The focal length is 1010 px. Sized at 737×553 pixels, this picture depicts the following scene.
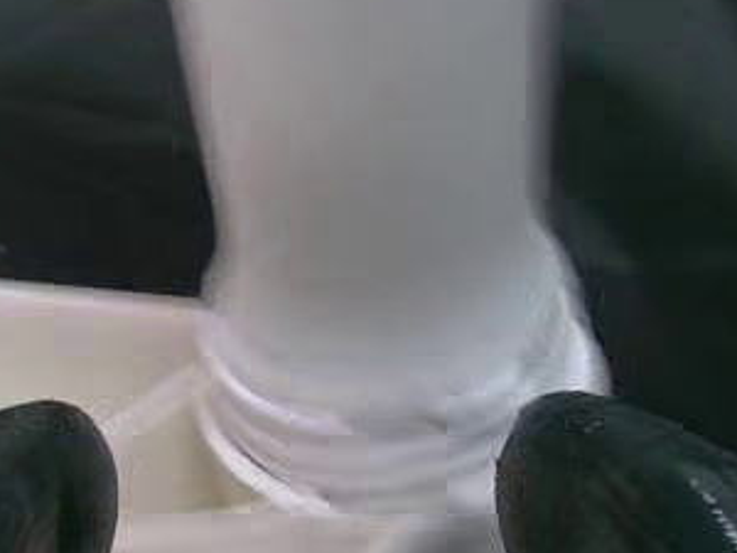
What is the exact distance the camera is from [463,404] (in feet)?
0.420

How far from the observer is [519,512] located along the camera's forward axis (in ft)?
0.319

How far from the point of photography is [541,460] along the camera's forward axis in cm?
9.2

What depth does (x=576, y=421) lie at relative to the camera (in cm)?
9.1

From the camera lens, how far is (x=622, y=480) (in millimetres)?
80

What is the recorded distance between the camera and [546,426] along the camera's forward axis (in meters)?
0.094

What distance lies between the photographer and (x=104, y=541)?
0.092 meters

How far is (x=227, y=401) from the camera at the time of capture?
13.3cm
